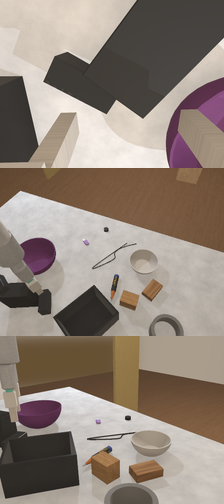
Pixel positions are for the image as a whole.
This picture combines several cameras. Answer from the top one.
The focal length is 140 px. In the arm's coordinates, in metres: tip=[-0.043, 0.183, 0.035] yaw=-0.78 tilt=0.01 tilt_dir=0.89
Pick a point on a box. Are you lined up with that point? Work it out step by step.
Box: at (76, 83)
Spot straight below the gripper: (120, 82)
Offset right in the image ≈ -0.049 m
Offset up in the image ≈ 0.015 m
Image right, in the arm's axes = (cos(yaw), sin(yaw)) = (cos(-0.78), sin(-0.78)) = (0.711, -0.703)
Image up, in the arm's axes = (-sin(yaw), cos(yaw)) = (0.703, 0.711)
Move = offset right * image right + offset up * image up = -0.049 * (0.711, -0.703) + 0.015 * (0.703, 0.711) = (-0.024, 0.045) m
Goal = tip + move = (-0.043, 0.183) + (-0.024, 0.045) = (-0.067, 0.228) m
Distance to move = sqrt((-0.024)^2 + 0.045^2) = 0.051 m
Lined up (within 0.02 m)? 0.051 >= 0.02, so no
